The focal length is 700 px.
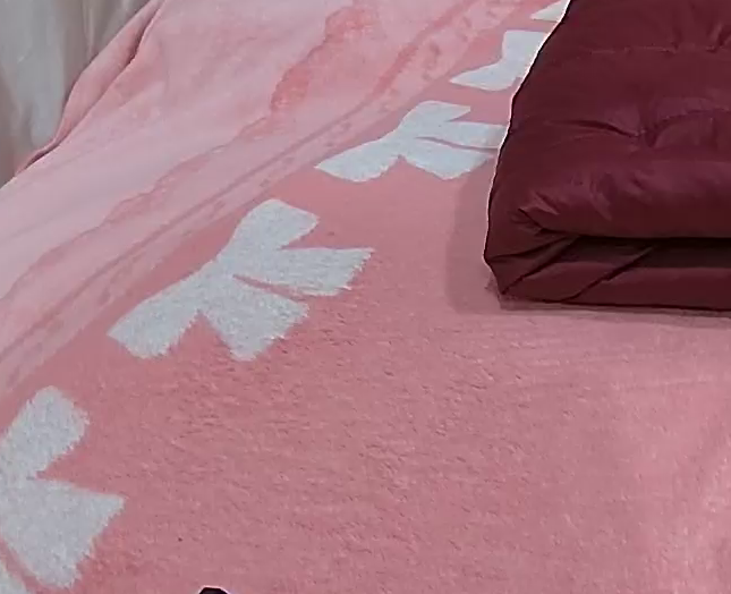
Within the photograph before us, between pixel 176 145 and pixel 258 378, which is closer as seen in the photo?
pixel 258 378

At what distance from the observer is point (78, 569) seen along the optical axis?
18.4 centimetres

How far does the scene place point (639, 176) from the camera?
204mm

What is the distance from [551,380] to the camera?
0.209 meters

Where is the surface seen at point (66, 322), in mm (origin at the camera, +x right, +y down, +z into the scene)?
(-145, 8, 313)

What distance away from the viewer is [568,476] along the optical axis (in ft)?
0.574

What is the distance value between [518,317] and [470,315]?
0.058 ft

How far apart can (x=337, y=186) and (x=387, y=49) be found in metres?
0.207

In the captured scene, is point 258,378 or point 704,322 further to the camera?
point 258,378

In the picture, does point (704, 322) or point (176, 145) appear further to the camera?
point (176, 145)

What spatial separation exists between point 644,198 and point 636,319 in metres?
0.045

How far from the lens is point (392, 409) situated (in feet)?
0.702

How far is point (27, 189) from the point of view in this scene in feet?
1.653

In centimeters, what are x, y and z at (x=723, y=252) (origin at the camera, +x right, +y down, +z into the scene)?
(11.6, -1.7, 20.7)

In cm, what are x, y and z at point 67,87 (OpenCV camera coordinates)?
(-30.0, -20.7, 62.1)

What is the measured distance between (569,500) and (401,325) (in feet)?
0.328

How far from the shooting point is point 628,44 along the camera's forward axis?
0.260m

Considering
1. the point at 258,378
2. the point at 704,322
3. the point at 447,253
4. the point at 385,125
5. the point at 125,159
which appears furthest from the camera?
the point at 125,159

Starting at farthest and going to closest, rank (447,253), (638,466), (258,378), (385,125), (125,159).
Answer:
(125,159) → (385,125) → (447,253) → (258,378) → (638,466)

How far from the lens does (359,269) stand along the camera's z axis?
291 millimetres

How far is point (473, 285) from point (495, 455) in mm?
90

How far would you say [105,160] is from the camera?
503 millimetres

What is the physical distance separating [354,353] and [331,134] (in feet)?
0.778
